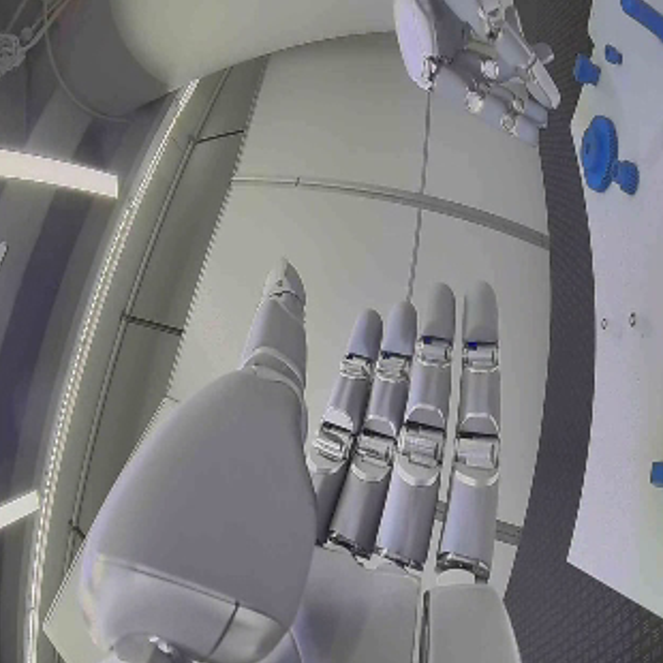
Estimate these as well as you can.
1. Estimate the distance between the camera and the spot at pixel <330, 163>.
1.14m or so.
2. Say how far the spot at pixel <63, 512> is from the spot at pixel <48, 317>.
It comes to 1.21m.
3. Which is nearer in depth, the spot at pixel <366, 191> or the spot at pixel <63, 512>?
The spot at pixel <366, 191> is nearer the lens.
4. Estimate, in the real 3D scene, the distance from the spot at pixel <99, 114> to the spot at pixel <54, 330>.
Roughly 1.41m.
